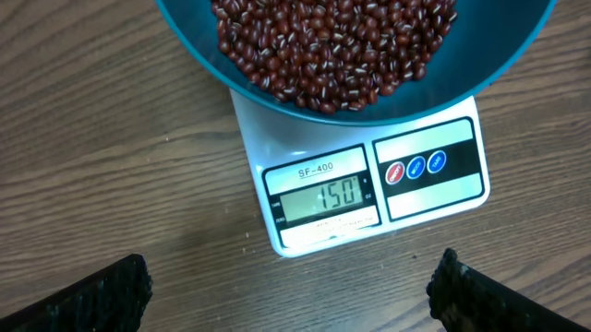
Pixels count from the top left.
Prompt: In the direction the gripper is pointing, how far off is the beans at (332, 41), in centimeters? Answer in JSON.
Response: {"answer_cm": 10.9}

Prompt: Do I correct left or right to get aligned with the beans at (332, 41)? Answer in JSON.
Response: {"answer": "right"}

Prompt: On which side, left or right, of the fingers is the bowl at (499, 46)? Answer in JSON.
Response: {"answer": "right"}

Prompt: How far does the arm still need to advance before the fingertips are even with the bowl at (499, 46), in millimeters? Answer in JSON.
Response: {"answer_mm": 63}

